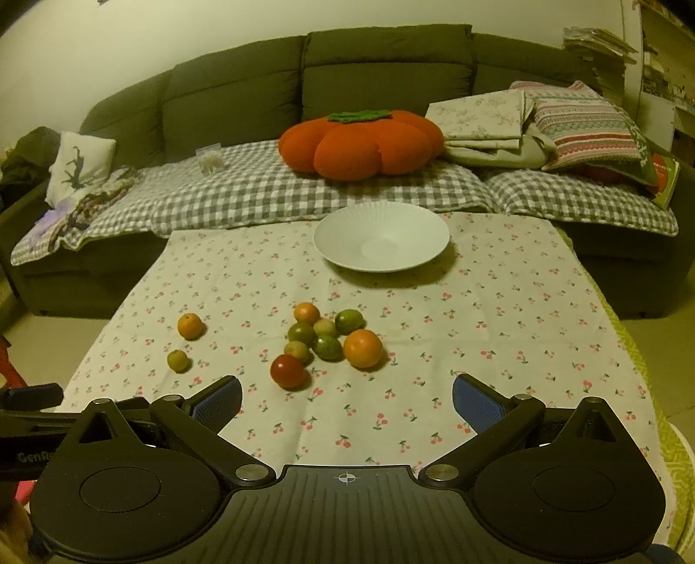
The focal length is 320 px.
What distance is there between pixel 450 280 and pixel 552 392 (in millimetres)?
217

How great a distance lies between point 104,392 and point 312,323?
1.012 feet

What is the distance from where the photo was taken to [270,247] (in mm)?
556

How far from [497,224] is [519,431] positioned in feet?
1.799

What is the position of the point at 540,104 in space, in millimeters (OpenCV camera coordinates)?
(489, -496, 607)

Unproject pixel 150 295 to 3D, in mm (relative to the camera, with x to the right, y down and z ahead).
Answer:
(-342, -8, 487)

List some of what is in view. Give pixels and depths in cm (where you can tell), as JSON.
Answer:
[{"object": "yellow-green fruit", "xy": [177, 360], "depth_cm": 35.5}, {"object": "empty white plate", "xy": [417, 256]}, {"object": "orange fruit", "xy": [190, 326], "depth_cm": 39.5}]

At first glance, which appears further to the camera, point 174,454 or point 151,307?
point 151,307

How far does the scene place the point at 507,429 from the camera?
0.070m

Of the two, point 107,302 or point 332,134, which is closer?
point 332,134

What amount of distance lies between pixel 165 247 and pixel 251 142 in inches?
21.82

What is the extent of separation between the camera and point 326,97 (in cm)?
93.9

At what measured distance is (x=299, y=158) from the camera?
23.59 inches

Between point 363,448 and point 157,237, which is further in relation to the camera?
point 157,237

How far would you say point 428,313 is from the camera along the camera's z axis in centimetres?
39.7

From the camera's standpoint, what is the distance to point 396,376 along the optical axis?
0.334 m

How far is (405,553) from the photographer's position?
37 mm

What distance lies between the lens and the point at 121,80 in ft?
3.270
